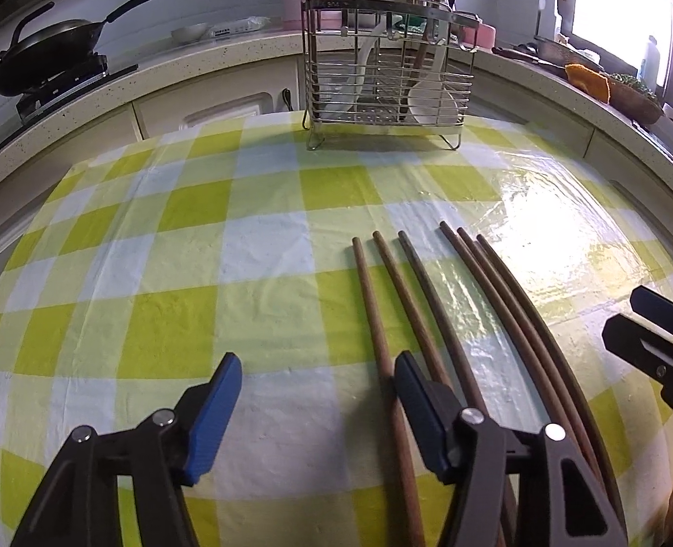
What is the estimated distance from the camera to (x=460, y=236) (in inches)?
7.65

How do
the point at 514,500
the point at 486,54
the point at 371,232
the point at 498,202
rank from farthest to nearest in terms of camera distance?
1. the point at 486,54
2. the point at 498,202
3. the point at 371,232
4. the point at 514,500

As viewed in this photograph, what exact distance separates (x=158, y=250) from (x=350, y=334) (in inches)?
5.59

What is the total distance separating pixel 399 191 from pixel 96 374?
0.242 meters

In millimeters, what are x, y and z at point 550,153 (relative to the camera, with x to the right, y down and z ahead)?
(309, -174, 327)

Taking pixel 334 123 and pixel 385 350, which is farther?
pixel 334 123

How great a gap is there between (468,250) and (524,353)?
0.077m

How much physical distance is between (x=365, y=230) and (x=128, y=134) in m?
0.409

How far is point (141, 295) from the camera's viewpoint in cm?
15.7

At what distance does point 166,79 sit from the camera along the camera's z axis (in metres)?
0.313

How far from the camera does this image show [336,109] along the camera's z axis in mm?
256

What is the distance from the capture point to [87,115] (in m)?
0.262

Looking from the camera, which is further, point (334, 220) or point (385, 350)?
point (334, 220)

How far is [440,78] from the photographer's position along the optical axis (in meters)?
0.249

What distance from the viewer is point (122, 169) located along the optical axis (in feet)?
0.877

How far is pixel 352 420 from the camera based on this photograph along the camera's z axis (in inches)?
4.64

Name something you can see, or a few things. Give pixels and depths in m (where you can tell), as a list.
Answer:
- wire utensil rack (387,84)
- yellow-checked tablecloth (174,265): 0.173 m

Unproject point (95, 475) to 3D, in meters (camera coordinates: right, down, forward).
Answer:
(-0.057, 0.049, 0.042)
